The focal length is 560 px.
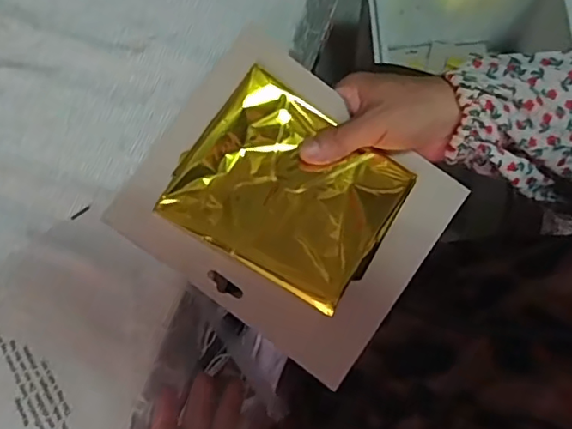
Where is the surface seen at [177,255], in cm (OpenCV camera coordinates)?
(-7.3, 2.7, 37.4)

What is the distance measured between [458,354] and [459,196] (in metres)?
0.115

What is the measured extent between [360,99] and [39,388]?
0.278 metres

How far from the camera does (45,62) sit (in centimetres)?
45.0

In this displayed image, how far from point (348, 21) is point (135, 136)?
100.3 centimetres

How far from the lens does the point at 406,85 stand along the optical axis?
1.199 ft

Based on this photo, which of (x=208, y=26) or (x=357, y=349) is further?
(x=208, y=26)

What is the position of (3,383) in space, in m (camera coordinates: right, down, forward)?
(-0.180, 0.107, 0.356)

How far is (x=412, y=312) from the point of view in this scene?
14.91 inches

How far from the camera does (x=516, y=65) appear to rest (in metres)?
0.376

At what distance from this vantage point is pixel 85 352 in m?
0.358

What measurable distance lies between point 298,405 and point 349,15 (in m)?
1.055

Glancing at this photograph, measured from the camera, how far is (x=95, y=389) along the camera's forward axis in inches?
13.76

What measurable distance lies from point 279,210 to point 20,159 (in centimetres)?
20.6

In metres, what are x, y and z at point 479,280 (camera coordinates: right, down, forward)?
(0.119, 0.041, 0.344)

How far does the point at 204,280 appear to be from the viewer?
1.212 ft

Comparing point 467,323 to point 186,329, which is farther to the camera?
point 186,329

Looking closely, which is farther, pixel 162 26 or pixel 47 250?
pixel 162 26

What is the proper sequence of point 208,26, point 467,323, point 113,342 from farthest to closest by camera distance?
1. point 208,26
2. point 113,342
3. point 467,323

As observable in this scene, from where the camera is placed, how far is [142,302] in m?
0.368

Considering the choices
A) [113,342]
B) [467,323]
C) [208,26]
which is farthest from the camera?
[208,26]

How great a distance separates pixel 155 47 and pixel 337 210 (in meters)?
0.204

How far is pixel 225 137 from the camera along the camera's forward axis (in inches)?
15.05
